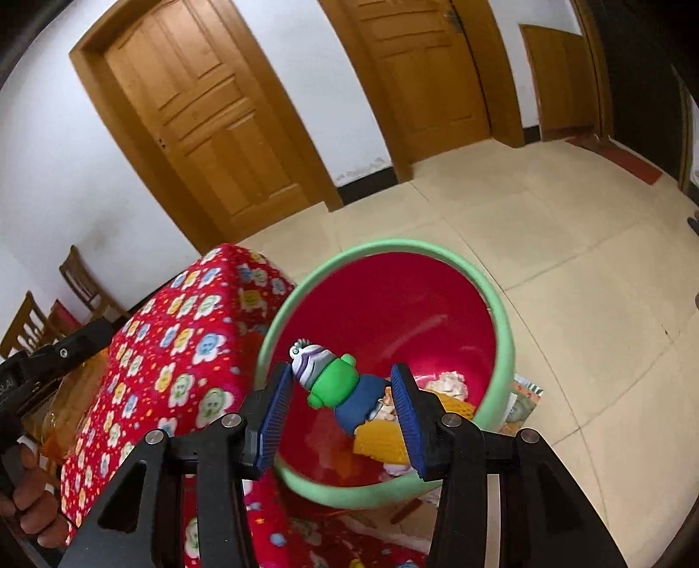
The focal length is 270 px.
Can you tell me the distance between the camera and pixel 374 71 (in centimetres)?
99.5

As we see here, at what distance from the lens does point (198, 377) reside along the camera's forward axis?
0.216 m

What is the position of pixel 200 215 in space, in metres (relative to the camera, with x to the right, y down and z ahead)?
(-0.956, -0.556, 1.560)

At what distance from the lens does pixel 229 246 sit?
423 millimetres

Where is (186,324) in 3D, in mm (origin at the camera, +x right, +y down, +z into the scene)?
(-193, 32, 291)

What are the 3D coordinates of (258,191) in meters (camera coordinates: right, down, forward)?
(-0.546, -0.686, 1.577)

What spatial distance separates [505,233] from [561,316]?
1.433ft

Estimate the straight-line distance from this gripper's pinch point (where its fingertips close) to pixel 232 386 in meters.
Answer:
0.121

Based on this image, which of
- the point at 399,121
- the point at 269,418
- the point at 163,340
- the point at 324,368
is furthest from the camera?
the point at 399,121

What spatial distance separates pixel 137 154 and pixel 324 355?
172.2 cm

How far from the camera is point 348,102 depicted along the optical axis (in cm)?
110.3

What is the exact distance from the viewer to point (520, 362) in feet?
1.962

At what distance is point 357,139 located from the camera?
1259mm

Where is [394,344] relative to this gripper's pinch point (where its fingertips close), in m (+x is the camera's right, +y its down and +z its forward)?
(0.070, 0.027, 0.237)

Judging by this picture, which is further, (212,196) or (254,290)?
(212,196)

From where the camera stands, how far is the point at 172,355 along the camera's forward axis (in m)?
0.259

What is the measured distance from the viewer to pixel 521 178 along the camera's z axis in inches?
43.12

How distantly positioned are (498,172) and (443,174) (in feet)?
1.086

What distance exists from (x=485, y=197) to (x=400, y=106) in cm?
78.6

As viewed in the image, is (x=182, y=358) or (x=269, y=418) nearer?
(x=269, y=418)

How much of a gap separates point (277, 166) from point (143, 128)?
3.166ft

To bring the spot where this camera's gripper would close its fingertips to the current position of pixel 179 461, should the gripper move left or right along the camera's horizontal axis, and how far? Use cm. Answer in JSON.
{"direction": "left", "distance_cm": 4.8}

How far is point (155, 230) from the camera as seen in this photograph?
1400 millimetres

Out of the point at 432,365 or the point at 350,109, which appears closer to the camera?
the point at 432,365

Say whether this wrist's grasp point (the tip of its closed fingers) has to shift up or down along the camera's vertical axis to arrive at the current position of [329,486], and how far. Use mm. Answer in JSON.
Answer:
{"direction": "down", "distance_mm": 85}

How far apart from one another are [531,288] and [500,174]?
0.836 metres

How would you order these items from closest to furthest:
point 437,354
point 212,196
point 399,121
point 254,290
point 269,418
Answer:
point 269,418, point 437,354, point 254,290, point 399,121, point 212,196
